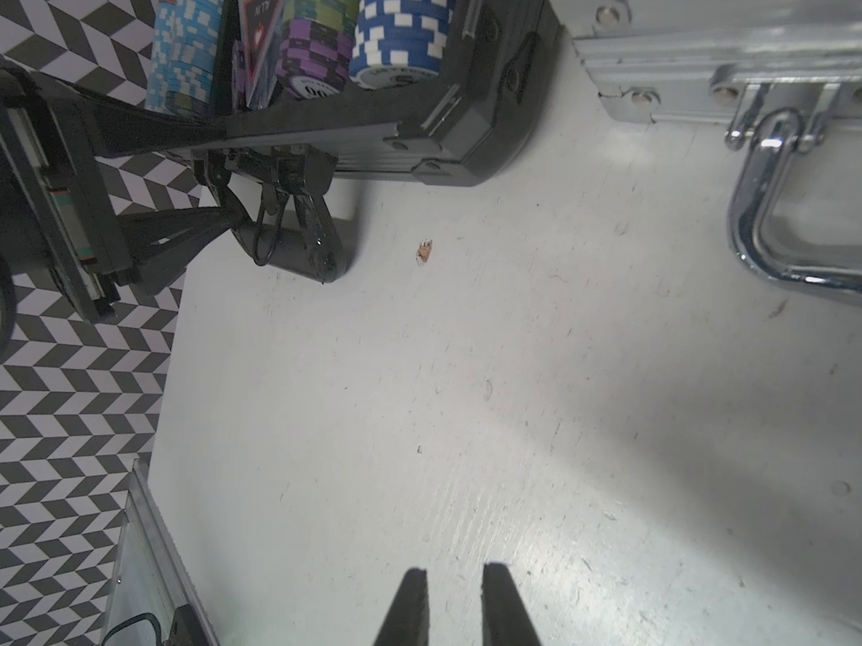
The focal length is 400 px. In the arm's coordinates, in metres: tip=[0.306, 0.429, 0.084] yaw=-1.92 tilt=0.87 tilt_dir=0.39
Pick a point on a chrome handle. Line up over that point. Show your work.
Chrome handle: at (841, 264)
Where the gripper would land: (546, 520)
Error right in the picture ≈ 0.083 m
Error up in the picture ≈ 0.074 m
Picture right, in the arm's axes = (cos(yaw), sin(yaw)) = (cos(-1.92), sin(-1.92)) = (-0.342, -0.940)
Picture up, in the arm's axes = (-sin(yaw), cos(yaw)) = (0.940, -0.342)
Move = error right × picture right + error up × picture up = 0.083 × (-0.342, -0.940) + 0.074 × (0.940, -0.342) = (0.041, -0.103) m
Target = tip + move = (0.306, 0.429) + (0.041, -0.103) = (0.347, 0.326) m
Distance to move = √(0.041² + (-0.103)²) = 0.111 m
Already lined up (within 0.02 m)? 0.111 ≥ 0.02, so no
